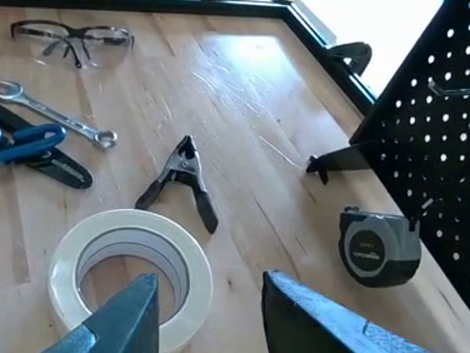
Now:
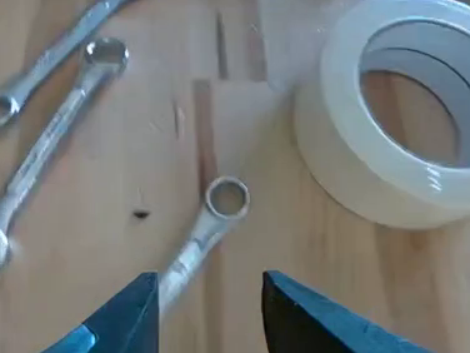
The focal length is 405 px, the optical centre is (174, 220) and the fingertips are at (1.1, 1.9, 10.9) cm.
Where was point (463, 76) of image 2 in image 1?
[161, 254]
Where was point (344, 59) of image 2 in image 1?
[66, 265]
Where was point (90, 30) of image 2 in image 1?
out of view
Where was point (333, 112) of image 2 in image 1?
[58, 306]
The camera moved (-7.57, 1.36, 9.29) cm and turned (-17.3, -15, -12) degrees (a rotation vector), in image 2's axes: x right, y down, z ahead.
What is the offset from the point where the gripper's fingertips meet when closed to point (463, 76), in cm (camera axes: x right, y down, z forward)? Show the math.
In image 1: (161, 254)
Lens distortion: small
Corrected for the turn = (161, 254) rotated by (17.3, 15, 12) degrees = (276, 138)
Parallax in x = 276 - 463 = -187 px
Pixels from centre = 276 - 174 = 102 px
Depth = (focal length * move right - pixels from centre * move ahead) / parallax = (405 * (-7.57) - 102 * 9.29) / (-187) = (-3065.85 - 947.58) / (-187) = -4013.43 / (-187) = 21.5 cm
Right of the camera: about 15.5 cm
Down from the camera: about -7.7 cm
Offset = (right, down, depth) - fingertips = (15.5, -7.7, 21.5) - (1.1, 1.9, 10.9) = (14.4, -9.6, 10.6) cm
Would the fingertips close on that exact spot? no
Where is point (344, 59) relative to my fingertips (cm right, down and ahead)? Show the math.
In image 1: (66, 265)
Lens distortion: small
Corrected for the turn = (66, 265) rotated by (17.3, 15, 12) degrees = (180, 130)
Parallax in x = 180 - 344 = -164 px
Pixels from centre = 180 - 174 = 6 px
Depth = (focal length * move right - pixels from centre * move ahead) / parallax = (405 * (-7.57) - 6 * 9.29) / (-164) = (-3065.85 - 55.74) / (-164) = -3121.59 / (-164) = 19.0 cm
Right of the camera = (x - centre x) * depth / focal length = (344 - 174) * 19.0 / 405 = 8.0 cm
Down from the camera = (y - centre y) * depth / focal length = (59 - 220) * 19.0 / 405 = -7.6 cm
Offset = (right, down, depth) - fingertips = (8.0, -7.6, 19.0) - (1.1, 1.9, 10.9) = (6.9, -9.5, 8.1) cm
Would the fingertips close on that exact spot? no
